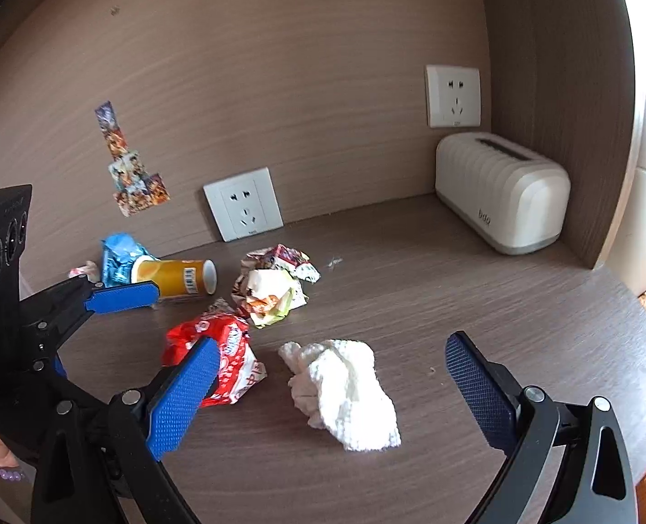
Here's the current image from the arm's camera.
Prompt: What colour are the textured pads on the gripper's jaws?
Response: Blue

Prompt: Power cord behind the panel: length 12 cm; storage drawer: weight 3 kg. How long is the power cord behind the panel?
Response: The power cord behind the panel is 12 cm long.

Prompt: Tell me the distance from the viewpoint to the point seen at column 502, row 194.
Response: 221mm

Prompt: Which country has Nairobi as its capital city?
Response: Nairobi is the capital of Kenya.

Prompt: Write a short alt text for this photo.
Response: Crumpled wrappers, a paper cup and a white cloth or tissue lie on a wood-grain surface between black gripper jaws, with a white toaster in the corner.

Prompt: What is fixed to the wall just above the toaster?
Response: A white power socket

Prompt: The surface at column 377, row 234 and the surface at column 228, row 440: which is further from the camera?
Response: The surface at column 377, row 234

